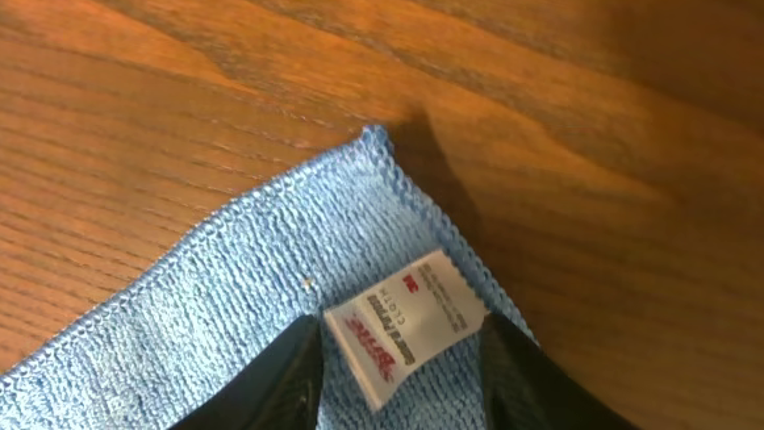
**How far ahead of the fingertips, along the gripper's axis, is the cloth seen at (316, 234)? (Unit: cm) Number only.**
0.9

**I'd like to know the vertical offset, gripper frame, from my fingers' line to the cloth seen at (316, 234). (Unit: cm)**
up: 2.4

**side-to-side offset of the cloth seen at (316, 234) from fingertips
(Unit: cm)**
left: 1.7

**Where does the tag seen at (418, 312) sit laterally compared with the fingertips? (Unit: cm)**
right: 0.5

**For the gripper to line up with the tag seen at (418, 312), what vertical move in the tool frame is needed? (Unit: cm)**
up: 1.4

